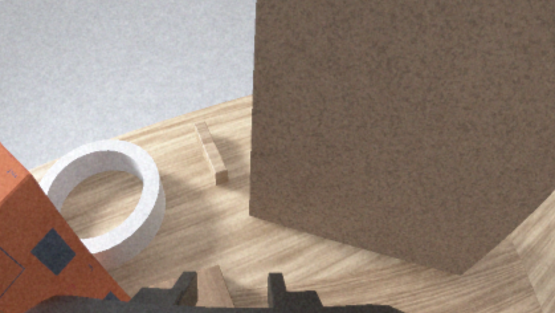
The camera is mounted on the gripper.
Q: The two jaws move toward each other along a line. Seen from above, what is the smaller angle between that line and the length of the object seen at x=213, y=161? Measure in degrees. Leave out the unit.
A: 67
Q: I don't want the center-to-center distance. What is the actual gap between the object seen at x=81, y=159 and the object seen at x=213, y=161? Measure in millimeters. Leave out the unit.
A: 39
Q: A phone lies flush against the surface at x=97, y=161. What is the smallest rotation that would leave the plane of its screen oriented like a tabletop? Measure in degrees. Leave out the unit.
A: 90
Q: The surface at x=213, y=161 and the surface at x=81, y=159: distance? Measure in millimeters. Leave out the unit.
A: 104
